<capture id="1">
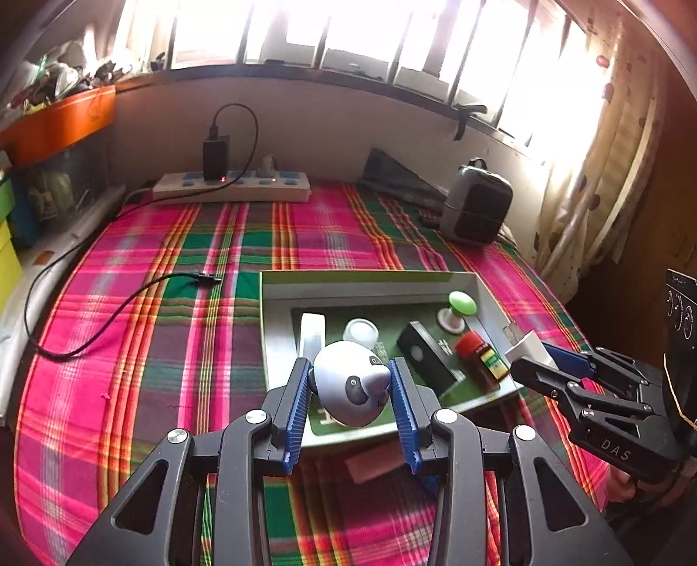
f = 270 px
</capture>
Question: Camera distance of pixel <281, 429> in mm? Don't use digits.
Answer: Seventy-one millimetres.

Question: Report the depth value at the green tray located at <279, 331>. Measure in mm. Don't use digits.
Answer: Two hundred twenty-one millimetres.

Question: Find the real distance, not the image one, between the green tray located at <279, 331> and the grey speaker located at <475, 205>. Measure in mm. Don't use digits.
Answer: Three hundred forty-seven millimetres.

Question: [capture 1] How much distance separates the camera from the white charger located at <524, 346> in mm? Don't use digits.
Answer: One hundred fifty-four millimetres.

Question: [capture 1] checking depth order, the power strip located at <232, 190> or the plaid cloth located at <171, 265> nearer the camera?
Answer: The plaid cloth.

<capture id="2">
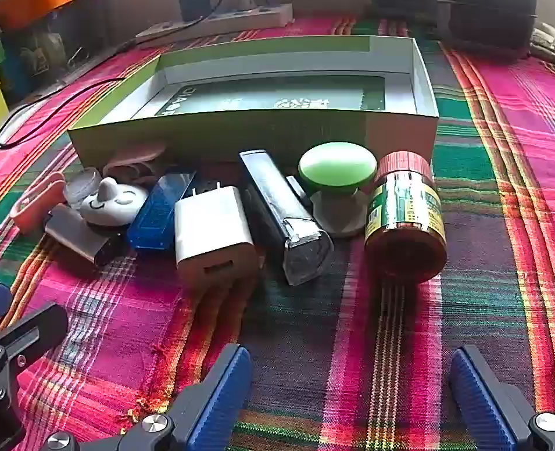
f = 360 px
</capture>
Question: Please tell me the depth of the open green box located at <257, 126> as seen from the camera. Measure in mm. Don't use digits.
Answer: One hundred ninety millimetres.

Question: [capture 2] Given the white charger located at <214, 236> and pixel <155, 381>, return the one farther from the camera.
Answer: The white charger located at <214, 236>.

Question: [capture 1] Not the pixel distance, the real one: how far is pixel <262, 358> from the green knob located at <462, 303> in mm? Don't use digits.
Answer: One hundred ninety-five millimetres.

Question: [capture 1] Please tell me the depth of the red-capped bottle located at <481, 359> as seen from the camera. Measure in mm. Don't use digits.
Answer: Two hundred thirteen millimetres.

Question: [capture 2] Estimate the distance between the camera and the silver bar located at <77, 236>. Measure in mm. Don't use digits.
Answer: One hundred seventy-seven millimetres.

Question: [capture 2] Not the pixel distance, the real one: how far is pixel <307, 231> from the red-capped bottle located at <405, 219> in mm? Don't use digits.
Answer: Thirty-six millimetres.

